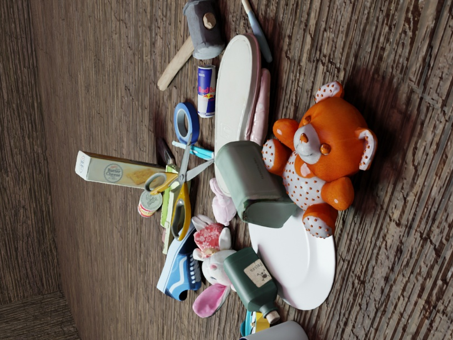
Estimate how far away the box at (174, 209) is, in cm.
117.9
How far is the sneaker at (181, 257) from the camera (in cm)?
118.5
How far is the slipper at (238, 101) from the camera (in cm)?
83.6
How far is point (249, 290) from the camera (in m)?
0.85
